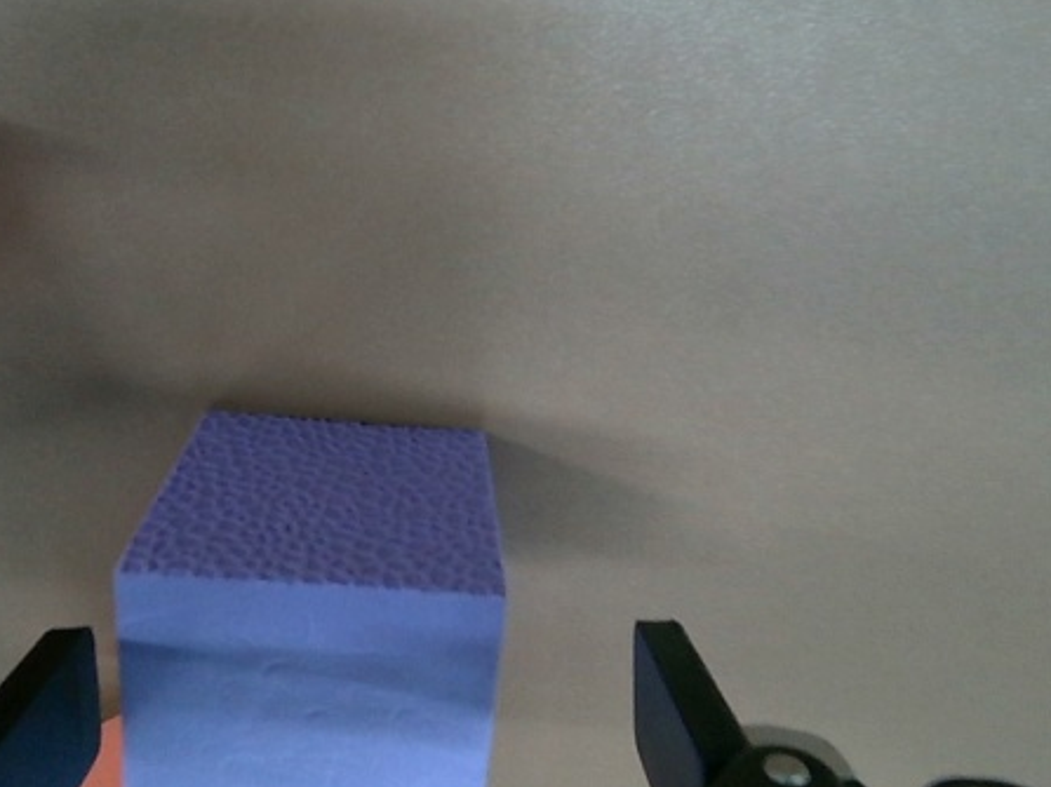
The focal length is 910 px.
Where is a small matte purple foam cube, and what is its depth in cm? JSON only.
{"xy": [313, 574], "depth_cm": 14.0}
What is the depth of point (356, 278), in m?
0.183
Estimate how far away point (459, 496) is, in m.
0.167
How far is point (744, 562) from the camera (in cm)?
20.1
